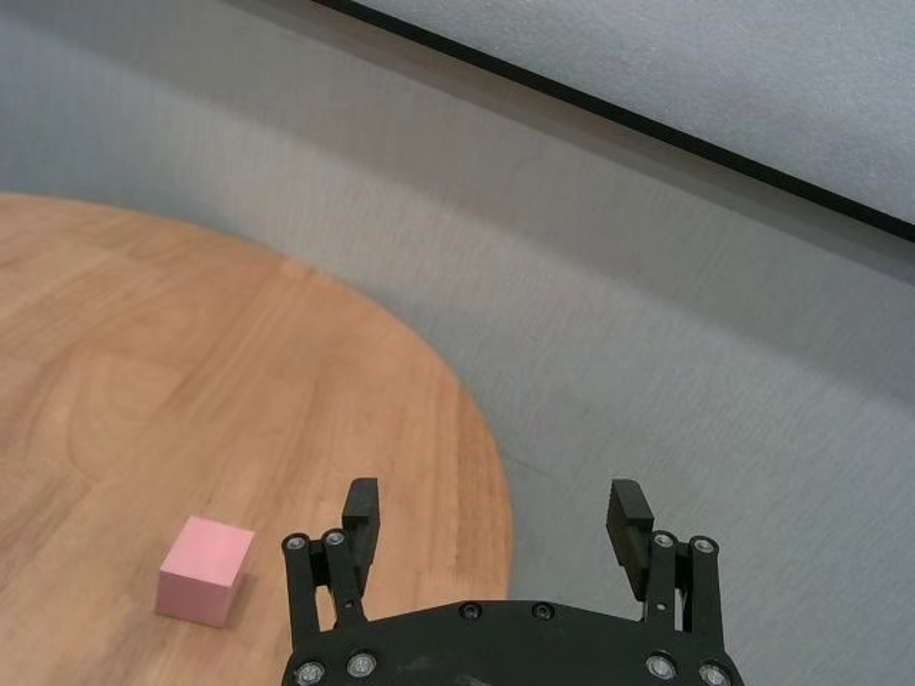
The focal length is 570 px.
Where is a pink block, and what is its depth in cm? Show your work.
Position in the image: (202, 568)
Edges: (165, 561), (240, 581)
Apparent size = √((240 − 165)² + (581 − 561)²) = 78 px
Actual size ≈ 3.2 cm
Distance from the camera = focal length × actual size / apparent size = 570 × 3.2 / 78 = 23.4 cm
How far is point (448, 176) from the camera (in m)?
0.52
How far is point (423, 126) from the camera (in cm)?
51.0
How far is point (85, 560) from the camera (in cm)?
25.4
